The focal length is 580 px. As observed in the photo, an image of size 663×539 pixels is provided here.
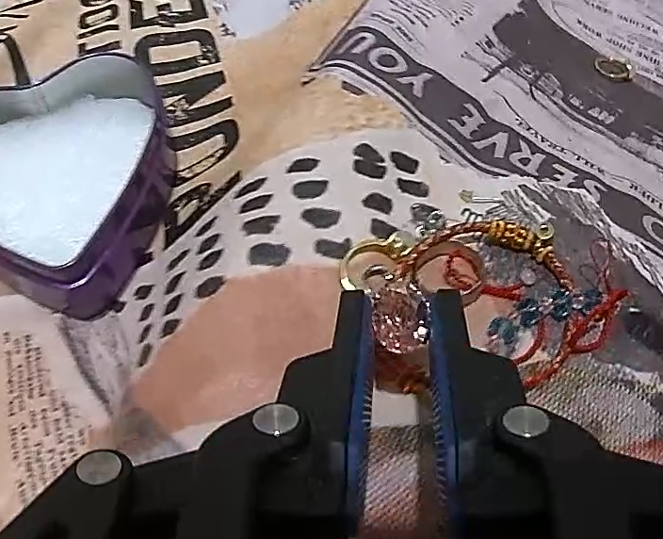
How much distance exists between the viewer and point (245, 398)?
14.5 cm

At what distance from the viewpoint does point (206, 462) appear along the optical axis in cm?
7.7

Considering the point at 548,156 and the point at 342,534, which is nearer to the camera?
the point at 342,534

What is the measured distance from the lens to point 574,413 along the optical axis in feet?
0.454

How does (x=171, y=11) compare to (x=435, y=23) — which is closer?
(x=435, y=23)

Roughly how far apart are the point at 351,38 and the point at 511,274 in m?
0.122

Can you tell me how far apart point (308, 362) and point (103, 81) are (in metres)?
0.174

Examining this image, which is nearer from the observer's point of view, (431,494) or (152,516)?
(152,516)

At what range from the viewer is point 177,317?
0.169m

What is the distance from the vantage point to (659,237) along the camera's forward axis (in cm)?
17.9

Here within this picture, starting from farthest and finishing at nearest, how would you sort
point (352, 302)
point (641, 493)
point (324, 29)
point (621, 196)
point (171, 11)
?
1. point (171, 11)
2. point (324, 29)
3. point (621, 196)
4. point (352, 302)
5. point (641, 493)

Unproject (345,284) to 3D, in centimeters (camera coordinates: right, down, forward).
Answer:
(0.4, 0.4, 16.4)

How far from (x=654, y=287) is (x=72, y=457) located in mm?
191

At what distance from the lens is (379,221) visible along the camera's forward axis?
0.586 ft

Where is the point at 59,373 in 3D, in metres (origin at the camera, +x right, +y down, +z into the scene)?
(-0.094, 0.039, 0.183)

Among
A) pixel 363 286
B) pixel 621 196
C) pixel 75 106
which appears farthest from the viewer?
pixel 75 106

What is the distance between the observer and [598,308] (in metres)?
0.159

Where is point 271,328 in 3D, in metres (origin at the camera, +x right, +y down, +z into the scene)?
(-0.016, 0.016, 0.157)

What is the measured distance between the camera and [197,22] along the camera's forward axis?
27.0 cm

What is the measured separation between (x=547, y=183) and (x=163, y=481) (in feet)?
0.540

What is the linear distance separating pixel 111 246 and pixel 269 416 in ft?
0.413

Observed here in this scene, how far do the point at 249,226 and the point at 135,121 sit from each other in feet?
0.255

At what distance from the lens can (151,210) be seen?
0.692 ft
